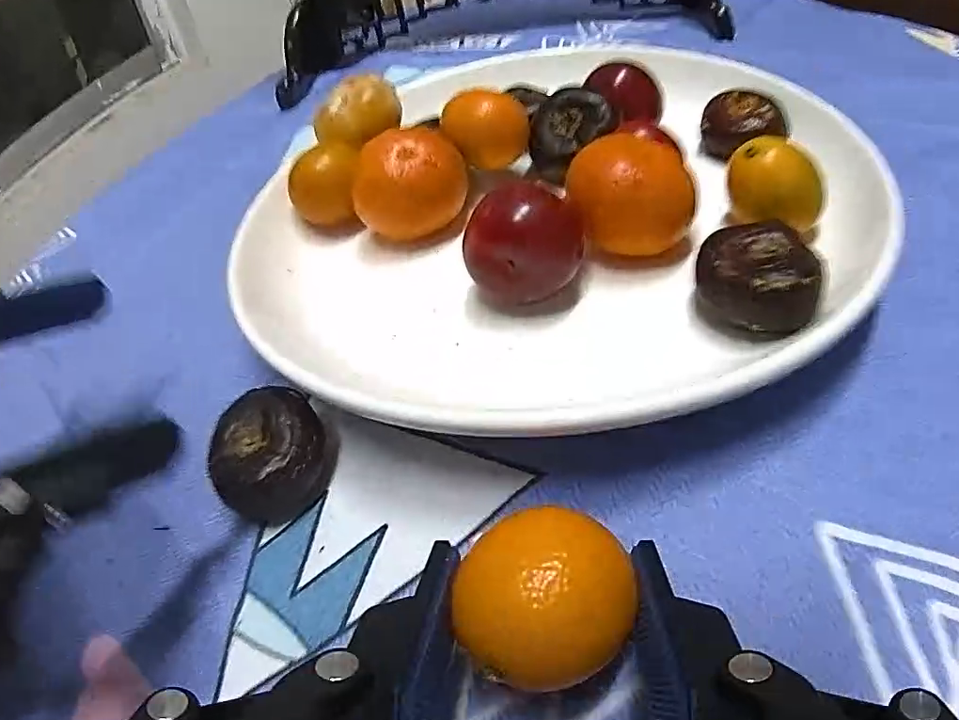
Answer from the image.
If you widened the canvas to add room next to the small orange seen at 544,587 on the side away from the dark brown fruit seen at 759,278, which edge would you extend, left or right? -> left
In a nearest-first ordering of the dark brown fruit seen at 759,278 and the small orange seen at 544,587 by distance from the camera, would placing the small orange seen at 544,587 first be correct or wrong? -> correct
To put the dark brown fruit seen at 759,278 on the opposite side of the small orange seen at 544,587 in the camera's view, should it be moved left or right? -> left
